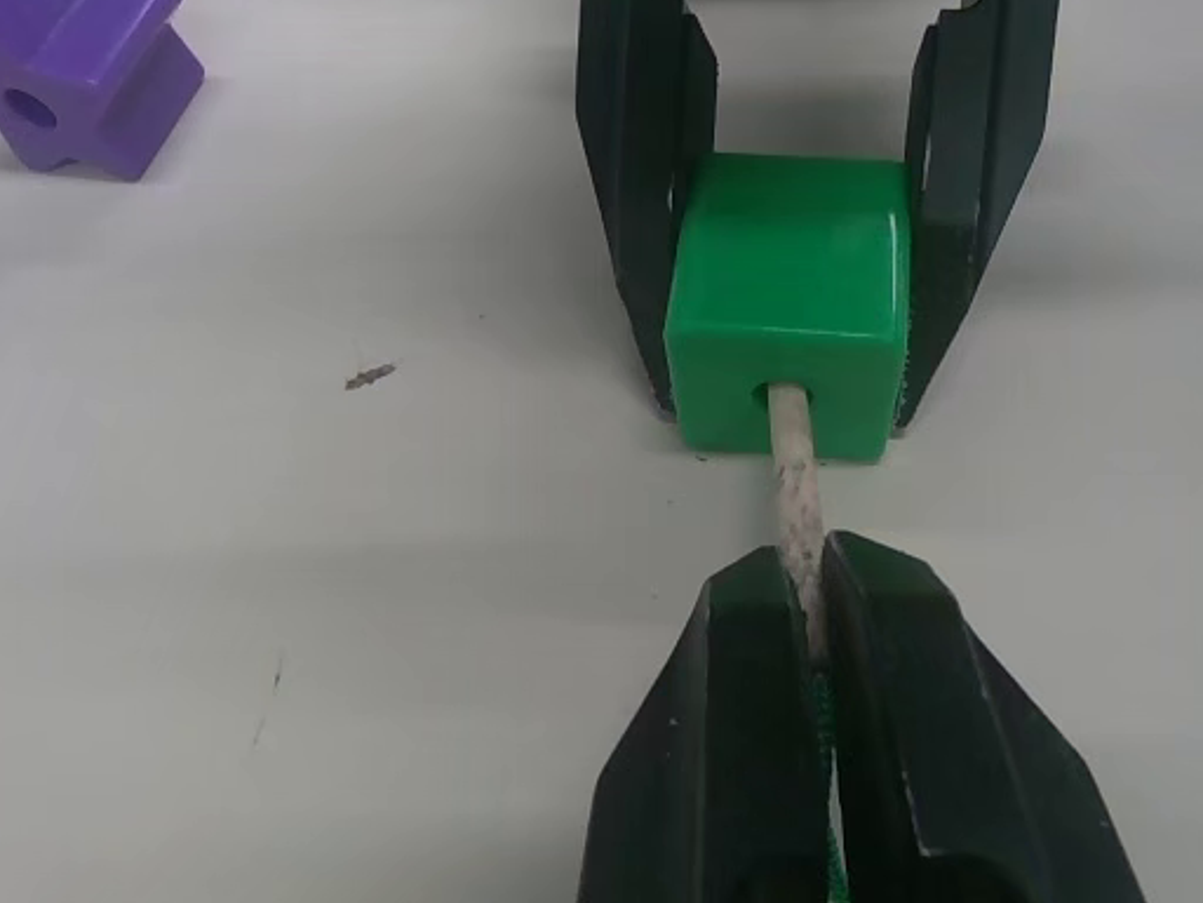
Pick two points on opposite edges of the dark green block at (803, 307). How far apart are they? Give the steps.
Actual span: about 2.7 cm
Endpoints: (670, 299), (907, 314)
Span in pixels = sqrt((907 - 670)^2 + (314 - 299)^2) = 237 px
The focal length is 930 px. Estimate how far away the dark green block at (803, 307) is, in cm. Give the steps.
Depth = focal length * actual span / span in pixels = 930 * 2.7 / 237 = 10.6 cm
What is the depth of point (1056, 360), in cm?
13.3
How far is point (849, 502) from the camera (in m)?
0.123
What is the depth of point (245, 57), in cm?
17.5
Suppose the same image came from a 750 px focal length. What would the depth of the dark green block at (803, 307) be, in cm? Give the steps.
Depth = focal length * actual span / span in pixels = 750 * 2.7 / 237 = 8.5 cm
